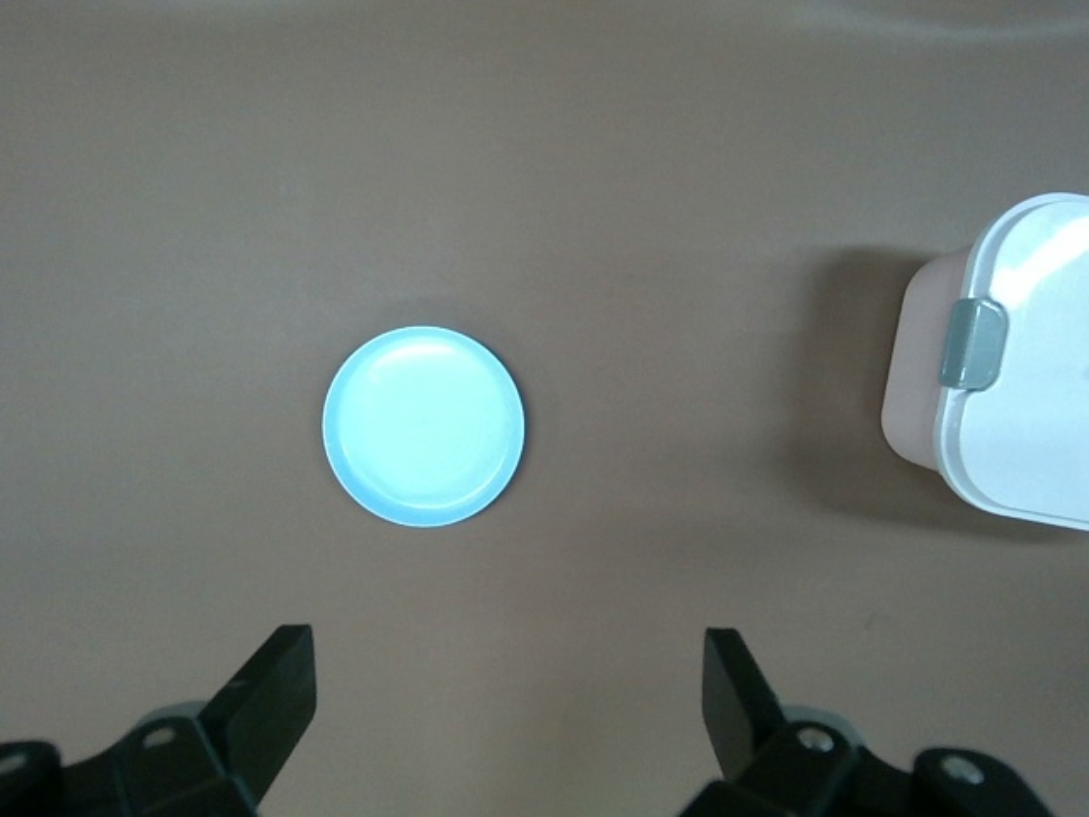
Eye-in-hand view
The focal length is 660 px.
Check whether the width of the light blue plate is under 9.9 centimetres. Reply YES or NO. NO
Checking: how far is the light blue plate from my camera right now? ~62.2 centimetres
